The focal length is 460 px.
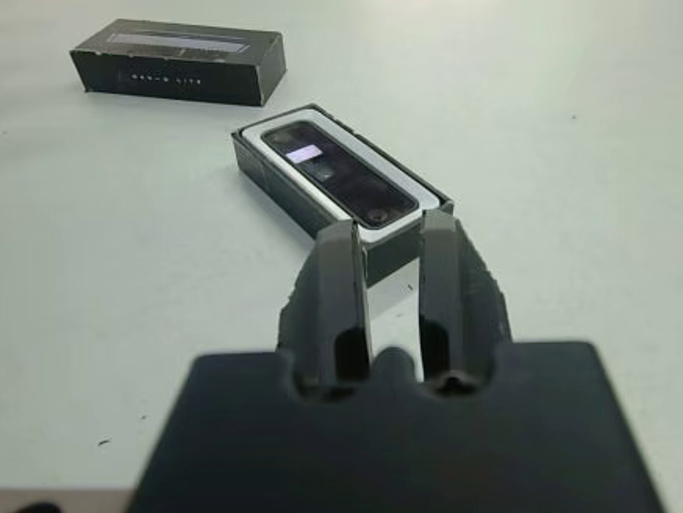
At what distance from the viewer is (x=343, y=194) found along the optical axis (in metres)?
0.197

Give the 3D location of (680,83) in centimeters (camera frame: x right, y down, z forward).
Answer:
(24.4, -12.5, 30.3)

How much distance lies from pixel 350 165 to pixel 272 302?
0.071 meters

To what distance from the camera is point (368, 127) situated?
27.4 cm

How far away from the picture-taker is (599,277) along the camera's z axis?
0.605ft

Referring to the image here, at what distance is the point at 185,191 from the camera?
237 mm

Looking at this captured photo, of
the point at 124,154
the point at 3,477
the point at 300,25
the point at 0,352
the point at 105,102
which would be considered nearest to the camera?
the point at 3,477

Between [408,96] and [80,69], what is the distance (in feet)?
0.661

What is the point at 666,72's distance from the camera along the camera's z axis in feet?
1.036

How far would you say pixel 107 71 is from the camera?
0.298 meters

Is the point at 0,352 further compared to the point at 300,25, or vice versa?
the point at 300,25

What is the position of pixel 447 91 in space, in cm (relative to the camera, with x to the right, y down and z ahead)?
(7.1, -11.1, 30.4)

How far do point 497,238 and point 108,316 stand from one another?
0.527 ft

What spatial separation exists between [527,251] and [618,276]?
39 mm

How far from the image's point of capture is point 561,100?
11.44 inches

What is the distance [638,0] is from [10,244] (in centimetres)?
54.5

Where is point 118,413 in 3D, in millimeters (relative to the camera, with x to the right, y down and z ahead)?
(-70, 49, 158)

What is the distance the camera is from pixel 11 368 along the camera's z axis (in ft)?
0.566

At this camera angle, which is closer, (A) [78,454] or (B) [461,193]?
(A) [78,454]

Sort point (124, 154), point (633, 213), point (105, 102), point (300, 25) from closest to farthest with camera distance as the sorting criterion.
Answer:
point (633, 213), point (124, 154), point (105, 102), point (300, 25)

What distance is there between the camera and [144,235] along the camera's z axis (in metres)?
0.216

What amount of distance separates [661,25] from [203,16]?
0.403m

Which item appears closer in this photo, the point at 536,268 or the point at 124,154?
the point at 536,268
